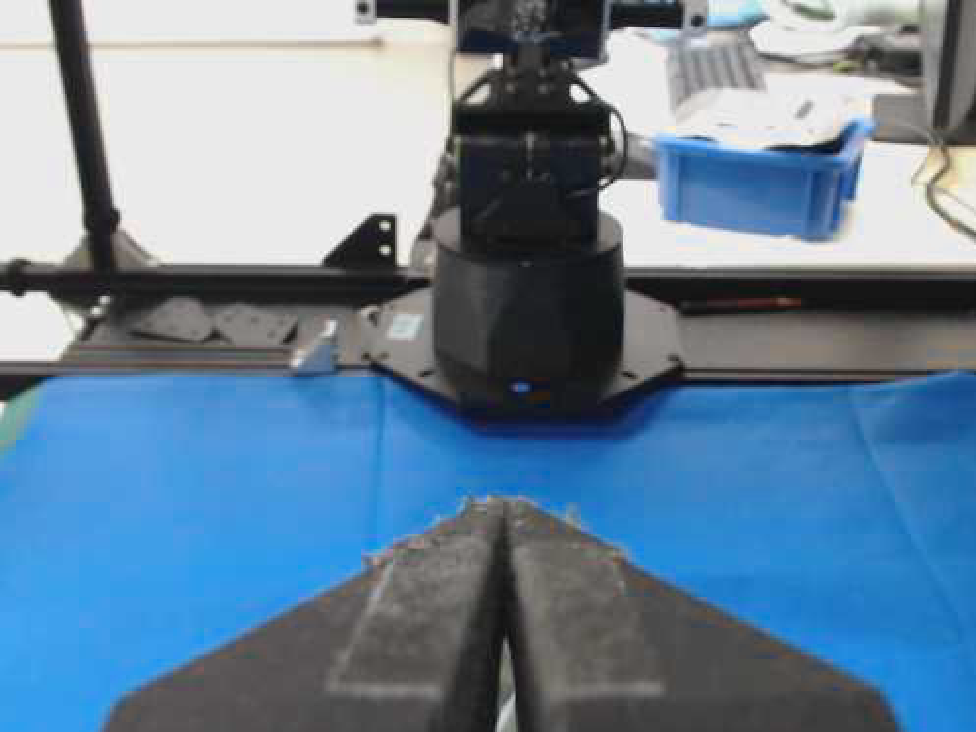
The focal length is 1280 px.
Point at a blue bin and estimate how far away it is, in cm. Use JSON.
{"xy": [757, 191], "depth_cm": 115.3}
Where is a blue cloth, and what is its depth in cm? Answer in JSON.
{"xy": [939, 534], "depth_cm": 68.5}
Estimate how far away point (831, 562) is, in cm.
66.0
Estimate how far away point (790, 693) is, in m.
0.087
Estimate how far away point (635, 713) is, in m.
0.085
